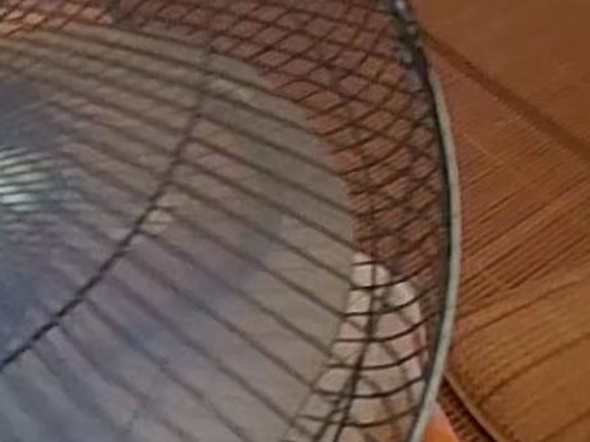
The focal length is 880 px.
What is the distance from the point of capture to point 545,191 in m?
1.310

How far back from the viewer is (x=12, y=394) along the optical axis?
325 millimetres

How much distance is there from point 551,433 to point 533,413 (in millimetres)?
31

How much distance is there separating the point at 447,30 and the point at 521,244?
61.3 cm

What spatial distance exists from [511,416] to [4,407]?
2.597ft

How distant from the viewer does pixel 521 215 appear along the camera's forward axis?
1.305 m

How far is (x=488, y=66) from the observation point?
1.679m

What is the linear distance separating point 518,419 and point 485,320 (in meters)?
0.188

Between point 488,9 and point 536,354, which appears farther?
point 488,9

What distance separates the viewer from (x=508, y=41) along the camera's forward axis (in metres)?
1.677

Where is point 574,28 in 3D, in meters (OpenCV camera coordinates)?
(0.524, -0.362, 1.640)

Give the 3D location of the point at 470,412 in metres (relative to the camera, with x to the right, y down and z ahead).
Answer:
(0.208, 0.227, 1.024)

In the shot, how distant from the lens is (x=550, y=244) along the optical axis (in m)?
1.249

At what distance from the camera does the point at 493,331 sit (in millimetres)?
1129

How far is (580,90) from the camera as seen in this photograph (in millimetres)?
1552

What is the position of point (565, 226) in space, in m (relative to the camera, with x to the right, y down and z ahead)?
(0.393, 0.008, 1.257)

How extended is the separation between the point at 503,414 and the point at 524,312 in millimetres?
180

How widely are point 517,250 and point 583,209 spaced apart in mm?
115

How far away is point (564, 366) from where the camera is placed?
1.037m

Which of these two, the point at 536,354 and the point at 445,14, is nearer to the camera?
the point at 536,354
